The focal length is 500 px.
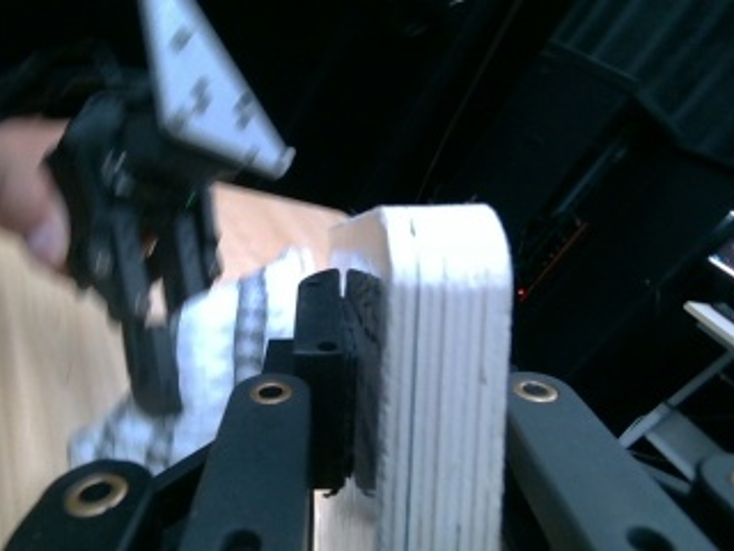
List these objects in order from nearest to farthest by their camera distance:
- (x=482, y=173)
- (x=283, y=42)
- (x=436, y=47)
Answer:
(x=283, y=42) < (x=436, y=47) < (x=482, y=173)

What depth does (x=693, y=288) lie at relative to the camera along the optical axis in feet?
5.434

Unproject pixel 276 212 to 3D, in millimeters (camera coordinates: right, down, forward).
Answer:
(-121, -84, 654)

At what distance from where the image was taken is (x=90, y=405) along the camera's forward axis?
11.32 inches

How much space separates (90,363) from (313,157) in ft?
4.216

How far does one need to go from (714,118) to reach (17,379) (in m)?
2.284

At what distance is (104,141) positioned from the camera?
0.201m

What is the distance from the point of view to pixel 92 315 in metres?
0.343

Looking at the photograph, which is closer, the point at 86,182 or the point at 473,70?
the point at 86,182

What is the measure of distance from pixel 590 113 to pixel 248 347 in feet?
5.069

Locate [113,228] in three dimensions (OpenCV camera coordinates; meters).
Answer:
(-0.104, -0.019, 0.196)

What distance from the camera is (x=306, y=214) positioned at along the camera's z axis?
0.703 meters

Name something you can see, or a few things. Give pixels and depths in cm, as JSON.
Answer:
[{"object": "layered ply-like slab", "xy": [441, 368], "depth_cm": 5.8}]

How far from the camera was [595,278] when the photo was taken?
180.3cm

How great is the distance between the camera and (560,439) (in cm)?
6.3

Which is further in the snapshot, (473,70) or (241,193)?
(473,70)

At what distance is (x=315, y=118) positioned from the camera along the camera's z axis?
1.452 metres

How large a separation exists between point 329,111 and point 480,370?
149.4cm
